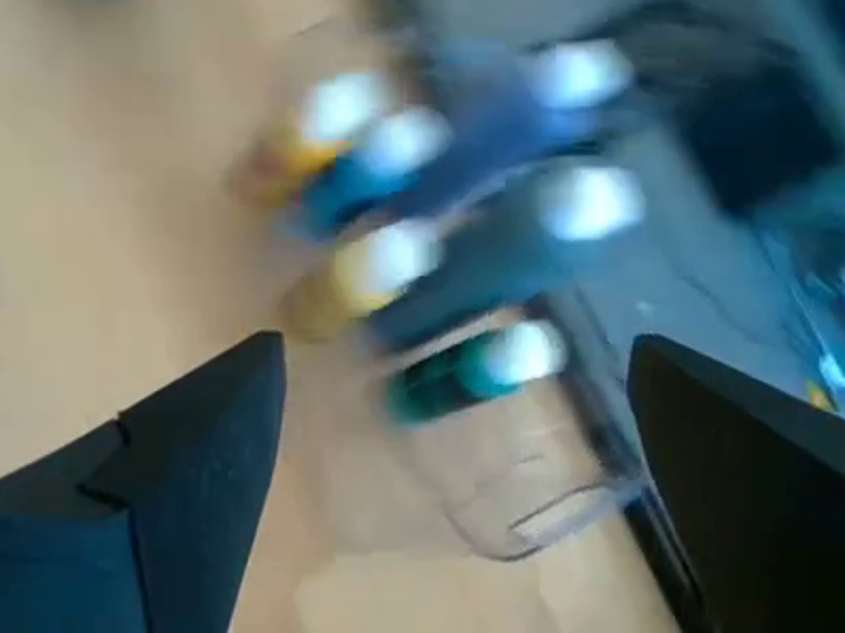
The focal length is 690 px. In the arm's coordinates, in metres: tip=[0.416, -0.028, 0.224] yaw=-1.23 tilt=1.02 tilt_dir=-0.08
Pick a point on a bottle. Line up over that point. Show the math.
Bottle: pixel (542, 228)
Going straight down, the gripper lands at: (105, 535)
Gap right in the image ≈ 0.130 m
Gap up in the image ≈ 0.122 m
Image right, in the arm's axes = (cos(yaw), sin(yaw)) = (cos(-1.23), sin(-1.23)) = (0.334, -0.942)
Image up, in the arm's axes = (-sin(yaw), cos(yaw)) = (0.942, 0.334)
Move = gap right × image right + gap up × image up = 0.130 × (0.334, -0.942) + 0.122 × (0.942, 0.334) = (0.158, -0.082) m
New position = tip + move = (0.416, -0.028) + (0.158, -0.082) = (0.574, -0.110) m
Length of the move = √(0.158² + (-0.082)²) = 0.178 m
Lined up before moving (within 0.02 m)? 0.178 ≥ 0.02, so no
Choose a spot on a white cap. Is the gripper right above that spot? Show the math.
White cap: pixel (580, 71)
Going straight down, the gripper lands at: (105, 535)
Gap right in the image ≈ 0.145 m
Gap up in the image ≈ 0.206 m
Image right, in the arm's axes = (cos(yaw), sin(yaw)) = (cos(-1.23), sin(-1.23)) = (0.334, -0.942)
Image up, in the arm's axes = (-sin(yaw), cos(yaw)) = (0.942, 0.334)
Move = gap right × image right + gap up × image up = 0.145 × (0.334, -0.942) + 0.206 × (0.942, 0.334) = (0.242, -0.068) m
New position = tip + move = (0.416, -0.028) + (0.242, -0.068) = (0.658, -0.096) m
Length of the move = √(0.242² + (-0.068)²) = 0.251 m
Lined up (within 0.02 m)? 0.251 ≥ 0.02, so no
